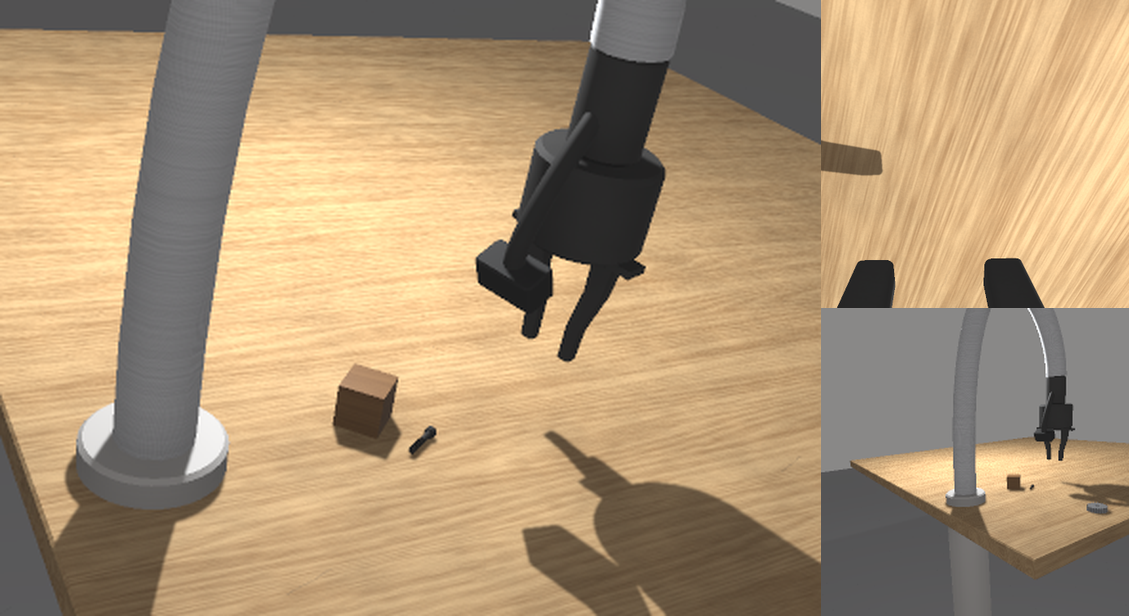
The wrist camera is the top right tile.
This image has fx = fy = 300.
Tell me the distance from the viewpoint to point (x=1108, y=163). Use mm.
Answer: 140 mm
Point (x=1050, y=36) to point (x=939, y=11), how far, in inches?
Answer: 1.6 in
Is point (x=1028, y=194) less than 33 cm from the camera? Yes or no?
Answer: yes
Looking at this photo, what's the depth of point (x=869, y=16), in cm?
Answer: 10.2 cm
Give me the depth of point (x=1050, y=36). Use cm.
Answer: 11.6 cm
